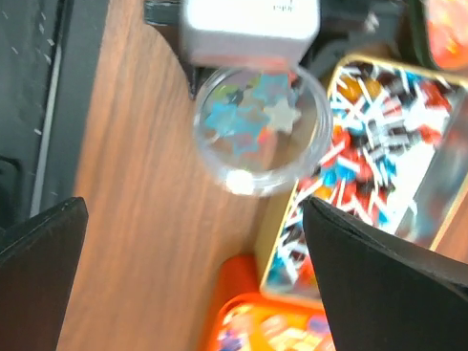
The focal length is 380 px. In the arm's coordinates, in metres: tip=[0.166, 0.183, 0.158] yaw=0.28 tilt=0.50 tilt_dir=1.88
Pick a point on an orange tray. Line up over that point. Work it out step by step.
Orange tray: pixel (259, 340)
Going straight down, the gripper lands at: (197, 108)
Error right in the picture ≈ 0.062 m
Error up in the picture ≈ -0.232 m
Picture right, in the arm's axes = (cos(yaw), sin(yaw)) = (cos(0.28), sin(0.28)) = (0.961, 0.276)
Picture up, in the arm's axes = (-sin(yaw), cos(yaw)) = (-0.276, 0.961)
Move = error right * picture right + error up * picture up = 0.062 * (0.961, 0.276) + (-0.232) * (-0.276, 0.961) = (0.124, -0.206) m
Target = tip + move = (0.166, 0.183) + (0.124, -0.206) = (0.290, -0.023) m
Length of the move = sqrt(0.124^2 + (-0.206)^2) = 0.240 m
Already lined up (within 0.02 m)? 0.240 >= 0.02, so no
